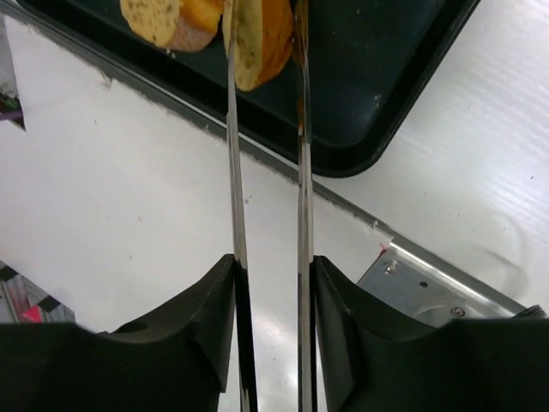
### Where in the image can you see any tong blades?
(232, 129)

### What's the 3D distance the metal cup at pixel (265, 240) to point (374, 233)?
No metal cup in view, so I can't say.

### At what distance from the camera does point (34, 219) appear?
I'd say 50.5 cm.

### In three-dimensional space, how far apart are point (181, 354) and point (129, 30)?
About 29.2 cm, straight-line.

